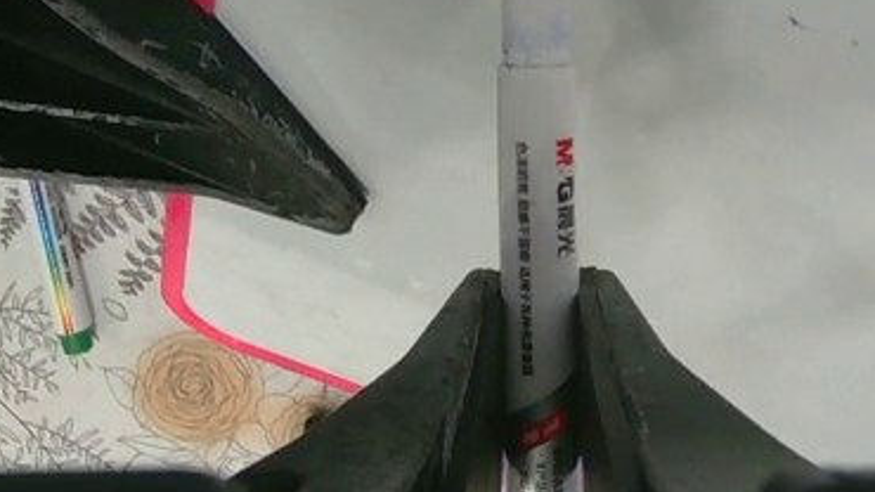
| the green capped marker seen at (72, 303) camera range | 31 cm |
